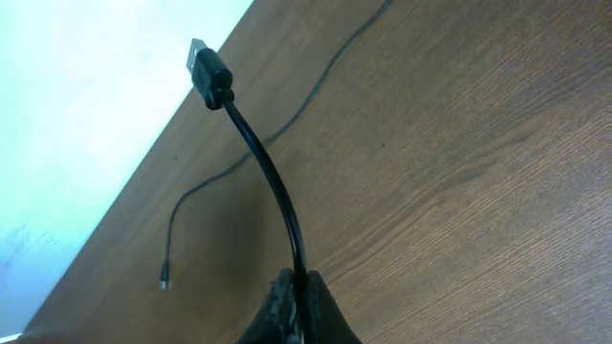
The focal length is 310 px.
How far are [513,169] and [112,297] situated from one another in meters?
0.741

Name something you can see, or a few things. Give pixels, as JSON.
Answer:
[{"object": "plug", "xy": [207, 66]}, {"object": "black cable", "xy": [273, 182]}]

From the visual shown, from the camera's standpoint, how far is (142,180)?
0.621 metres

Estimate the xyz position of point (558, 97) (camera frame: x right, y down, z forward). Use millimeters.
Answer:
(225, -65, 270)

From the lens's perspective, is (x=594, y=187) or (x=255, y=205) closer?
(x=594, y=187)

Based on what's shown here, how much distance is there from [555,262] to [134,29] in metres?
0.560

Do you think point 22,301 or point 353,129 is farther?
point 22,301

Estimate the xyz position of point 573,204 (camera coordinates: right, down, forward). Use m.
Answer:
(0.226, 0.028, 0.258)

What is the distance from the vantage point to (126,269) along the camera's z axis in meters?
0.623

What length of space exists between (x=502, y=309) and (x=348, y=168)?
203 millimetres

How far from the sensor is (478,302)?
287 millimetres

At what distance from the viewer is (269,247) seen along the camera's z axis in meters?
0.428

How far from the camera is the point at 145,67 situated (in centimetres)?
48.8

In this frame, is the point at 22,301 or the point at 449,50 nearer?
the point at 449,50

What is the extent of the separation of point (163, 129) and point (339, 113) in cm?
37.8

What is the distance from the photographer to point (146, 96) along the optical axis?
1.734 ft

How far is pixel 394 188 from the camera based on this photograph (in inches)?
13.44

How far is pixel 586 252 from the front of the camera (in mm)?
250
